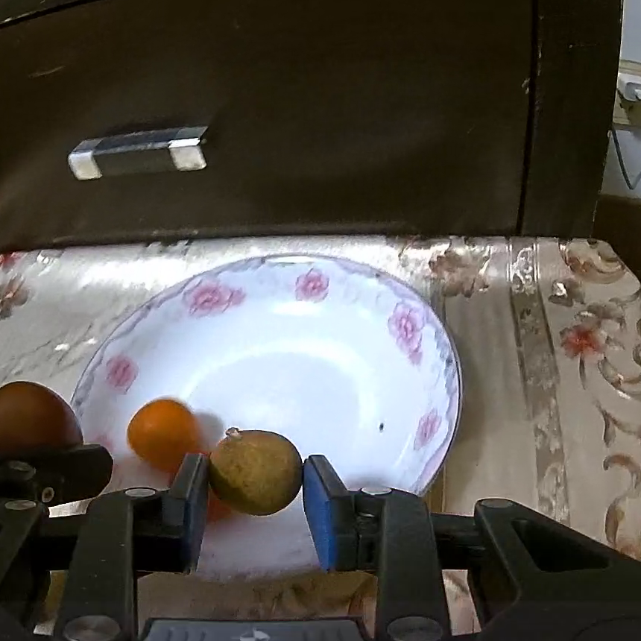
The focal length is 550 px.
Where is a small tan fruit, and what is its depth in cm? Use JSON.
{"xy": [256, 472], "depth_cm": 13.0}
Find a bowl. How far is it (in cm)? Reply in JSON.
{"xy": [434, 375], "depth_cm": 22.5}
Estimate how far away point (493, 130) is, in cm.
25.5
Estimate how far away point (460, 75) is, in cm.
23.9
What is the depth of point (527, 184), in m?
0.269
